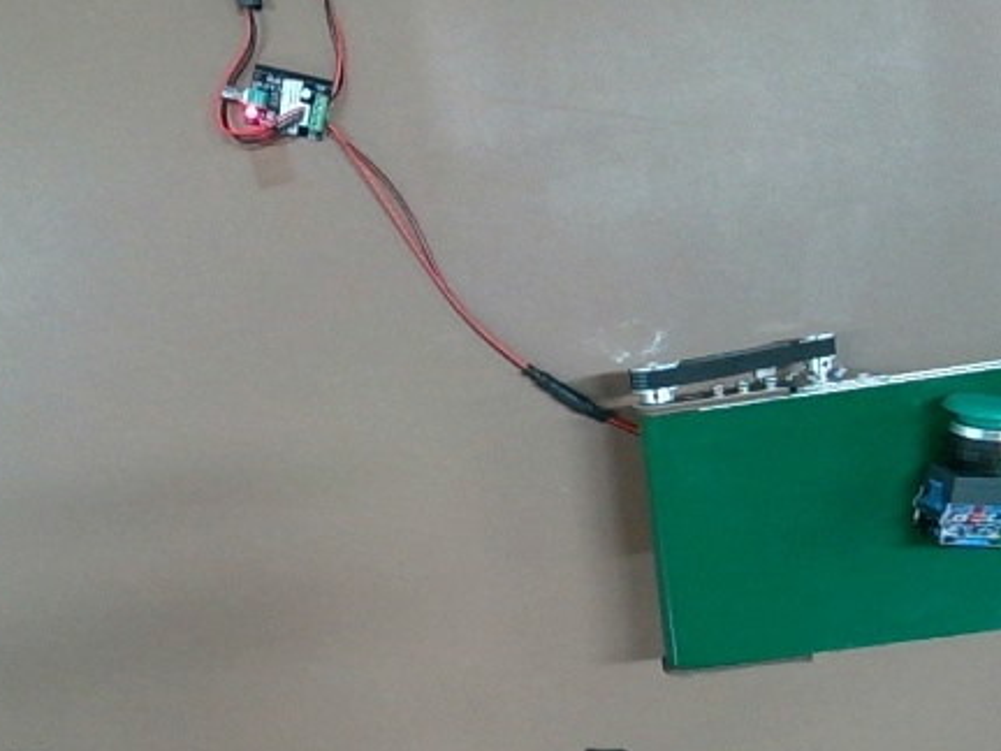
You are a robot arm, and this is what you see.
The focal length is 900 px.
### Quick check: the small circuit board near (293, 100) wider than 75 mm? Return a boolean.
false

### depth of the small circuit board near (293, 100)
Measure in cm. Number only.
53.2

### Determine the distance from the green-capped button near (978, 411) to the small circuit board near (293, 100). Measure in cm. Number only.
41.6

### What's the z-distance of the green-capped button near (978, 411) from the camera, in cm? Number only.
46.9

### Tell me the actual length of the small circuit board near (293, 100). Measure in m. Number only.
0.053

